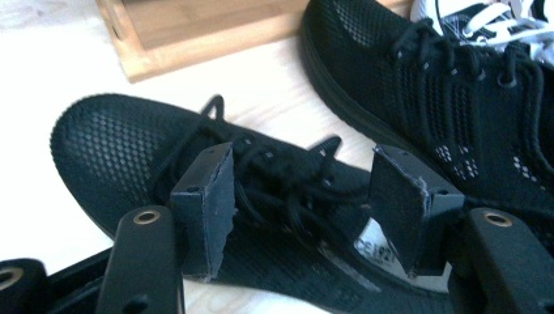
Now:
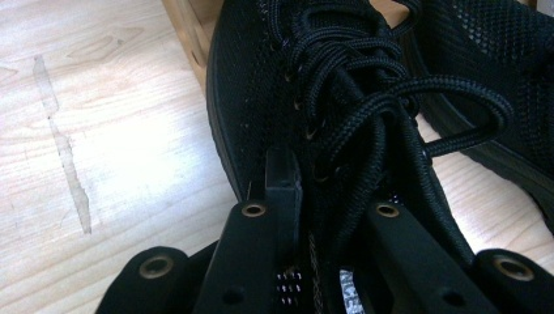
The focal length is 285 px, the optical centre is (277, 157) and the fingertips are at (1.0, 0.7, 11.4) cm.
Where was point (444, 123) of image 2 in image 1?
[332, 98]
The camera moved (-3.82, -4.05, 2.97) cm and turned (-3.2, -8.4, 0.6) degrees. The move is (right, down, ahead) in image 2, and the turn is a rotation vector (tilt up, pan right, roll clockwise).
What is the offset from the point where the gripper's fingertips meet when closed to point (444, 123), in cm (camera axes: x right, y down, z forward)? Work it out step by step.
In image 1: (332, 98)
Lens distortion: small
Without the rotation = (332, 98) rotated by (3.2, 8.4, -0.6) degrees = (377, 78)
Shift in x = 377 − 444 = -67 px
Pixels from centre = 377 − 277 = 100 px
Depth = (focal length × move right − pixels from centre × move ahead) ÷ shift = (285 × (-3.82) − 100 × 2.97) ÷ (-67) = (-1088.7 − 297) ÷ (-67) = -1385.7 ÷ (-67) = 20.7 cm
Right of the camera ≈ 12.3 cm
Down from the camera ≈ -2.5 cm
Offset = (right, down, depth) − fingertips = (12.3, -2.5, 20.7) − (1.0, 0.7, 11.4) = (11.3, -3.2, 9.3) cm
Between the fingers? no
